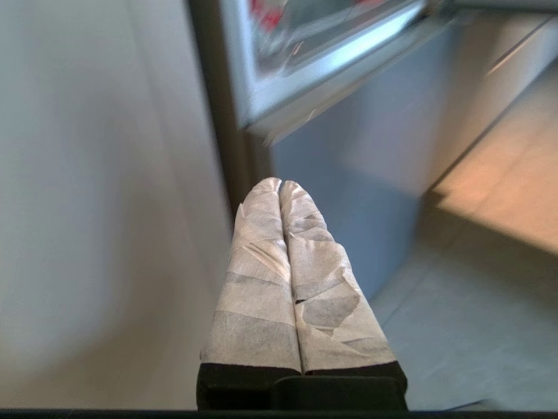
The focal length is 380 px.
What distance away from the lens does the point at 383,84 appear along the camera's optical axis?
656 mm

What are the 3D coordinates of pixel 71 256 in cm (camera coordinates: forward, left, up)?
(40.4, 23.3, -5.3)

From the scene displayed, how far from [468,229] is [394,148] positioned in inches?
29.26

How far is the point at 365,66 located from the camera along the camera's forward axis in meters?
0.65

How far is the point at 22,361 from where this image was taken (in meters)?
0.41

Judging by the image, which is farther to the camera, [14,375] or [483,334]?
[483,334]

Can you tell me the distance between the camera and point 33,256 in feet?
1.21

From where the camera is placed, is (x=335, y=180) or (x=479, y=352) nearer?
(x=335, y=180)

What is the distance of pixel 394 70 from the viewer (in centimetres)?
67.0

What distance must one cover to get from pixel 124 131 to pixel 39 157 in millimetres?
91

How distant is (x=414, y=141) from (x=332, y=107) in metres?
0.39

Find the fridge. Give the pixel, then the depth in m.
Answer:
(356, 191), 0.745 m

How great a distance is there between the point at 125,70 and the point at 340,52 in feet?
1.25

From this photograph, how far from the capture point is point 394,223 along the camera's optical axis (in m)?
1.01

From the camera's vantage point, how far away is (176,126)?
0.45 m

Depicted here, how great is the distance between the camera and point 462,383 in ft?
3.26

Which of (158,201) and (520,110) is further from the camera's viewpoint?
(520,110)

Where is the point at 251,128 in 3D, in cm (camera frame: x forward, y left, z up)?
(51.6, 3.9, 10.9)
